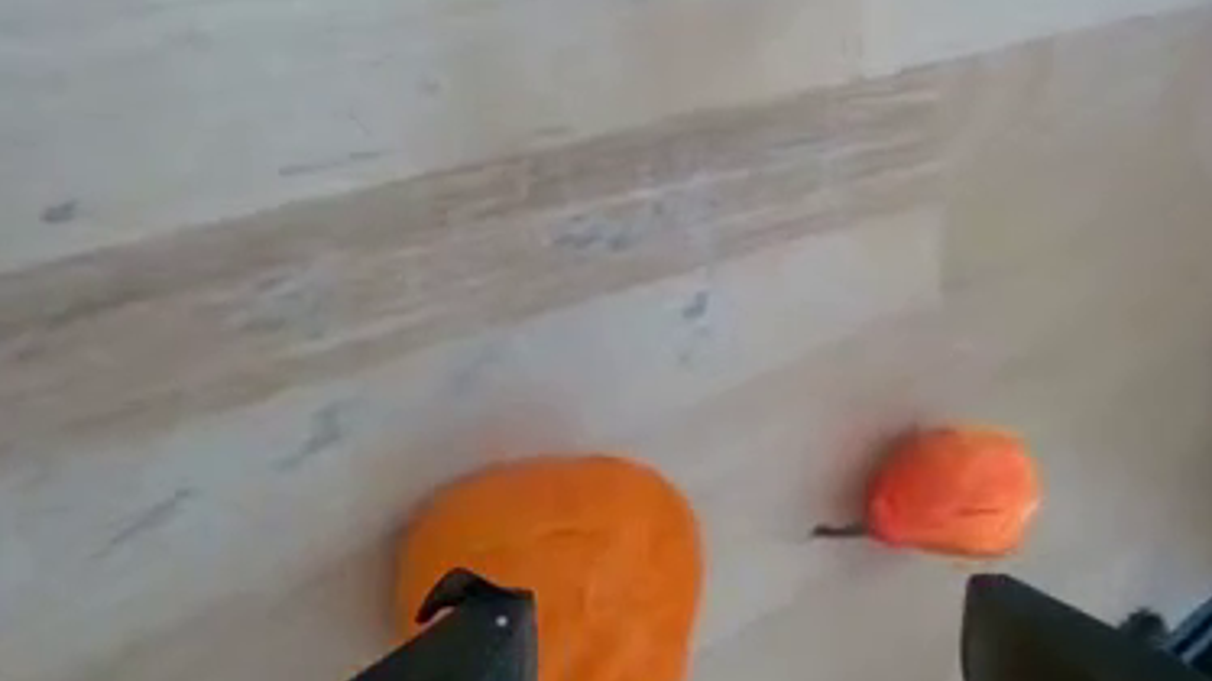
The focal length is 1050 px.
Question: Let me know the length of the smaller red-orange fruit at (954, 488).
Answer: about 3.5 centimeters

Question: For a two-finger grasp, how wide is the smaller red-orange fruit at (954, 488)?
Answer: about 2.4 centimeters

